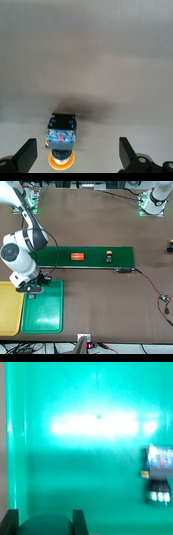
More than 600 millimeters between the camera and the surface at (18,468)? Reply YES or NO. Answer: NO.
More than 200 millimeters between the camera and the surface at (44,451)? Reply YES or NO. Answer: YES.
More than 440 millimeters between the camera and the surface at (103,413)? Reply YES or NO. Answer: NO.
More than 400 millimeters between the camera and the surface at (37,390)? Reply YES or NO. Answer: NO.
More than 200 millimeters between the camera and the surface at (89,494)? Reply YES or NO. Answer: YES.
